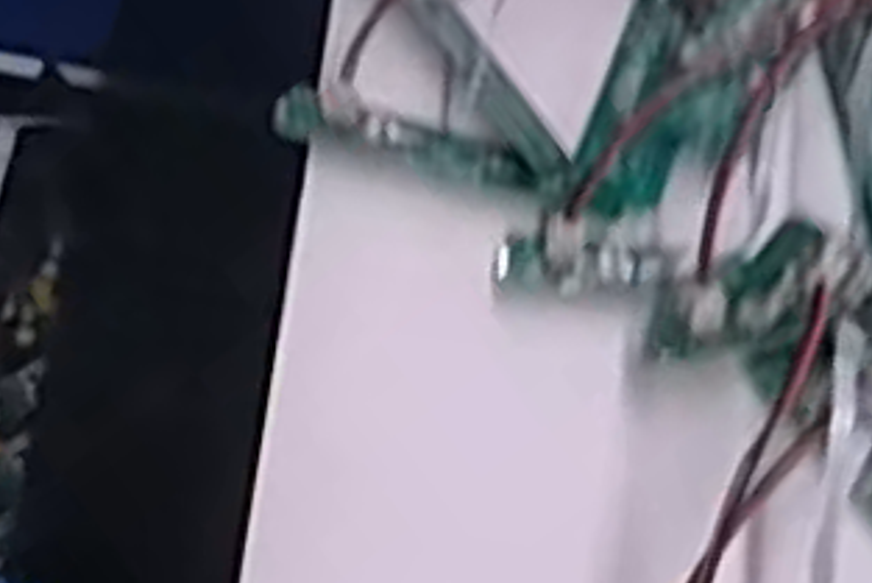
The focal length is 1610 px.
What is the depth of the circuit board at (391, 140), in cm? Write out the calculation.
Endpoints: (274, 108), (538, 176)
True span ≈ 6.5 cm
Apparent span = √((538 − 274)² + (176 − 108)²) = 273 px
Depth = focal length × true span ÷ apparent span = 1610 × 6.5 ÷ 273 = 38.3 cm
